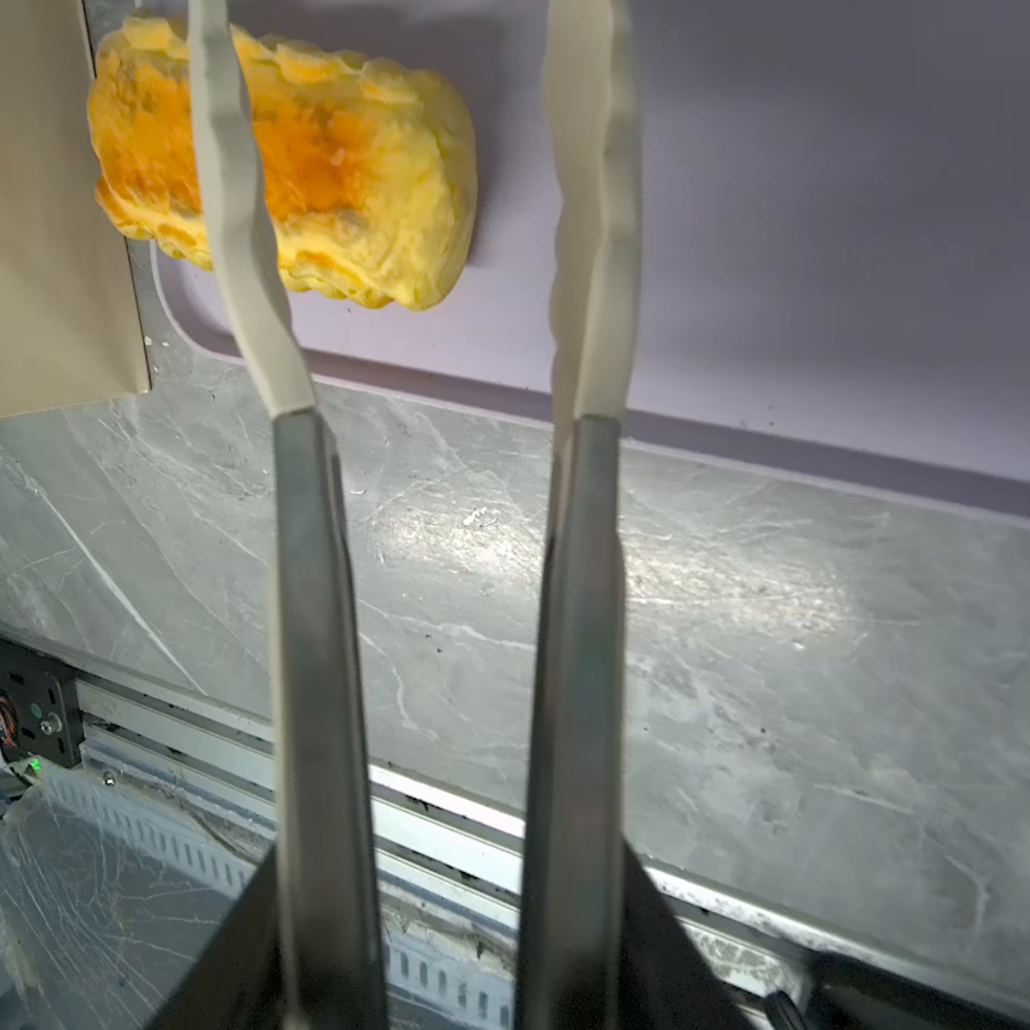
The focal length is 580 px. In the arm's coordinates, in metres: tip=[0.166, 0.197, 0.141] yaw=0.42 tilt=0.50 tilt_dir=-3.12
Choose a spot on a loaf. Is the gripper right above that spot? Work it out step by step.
Loaf: at (360, 126)
Spot straight below the gripper: (604, 552)
Error right in the picture ≈ -0.065 m
Error up in the picture ≈ 0.122 m
Picture right, in the arm's axes = (cos(yaw), sin(yaw)) = (cos(0.42), sin(0.42)) = (0.913, 0.408)
Picture up, in the arm's axes = (-sin(yaw), cos(yaw)) = (-0.408, 0.913)
Move = error right × picture right + error up × picture up = -0.065 × (0.913, 0.408) + 0.122 × (-0.408, 0.913) = (-0.109, 0.085) m
Target = tip + move = (0.166, 0.197) + (-0.109, 0.085) = (0.057, 0.282) m
Distance to move = √((-0.109)² + 0.085²) = 0.138 m
Lined up (within 0.02 m)? 0.138 ≥ 0.02, so no
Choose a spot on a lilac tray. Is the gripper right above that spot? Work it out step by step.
Lilac tray: at (937, 187)
Spot straight below the gripper: (604, 552)
Error right in the picture ≈ 0.075 m
Error up in the picture ≈ 0.104 m
Picture right, in the arm's axes = (cos(yaw), sin(yaw)) = (cos(0.42), sin(0.42)) = (0.913, 0.408)
Picture up, in the arm's axes = (-sin(yaw), cos(yaw)) = (-0.408, 0.913)
Move = error right × picture right + error up × picture up = 0.075 × (0.913, 0.408) + 0.104 × (-0.408, 0.913) = (0.026, 0.126) m
Target = tip + move = (0.166, 0.197) + (0.026, 0.126) = (0.192, 0.323) m
Distance to move = √(0.026² + 0.126²) = 0.129 m
Lined up (within 0.02 m)? 0.129 ≥ 0.02, so no
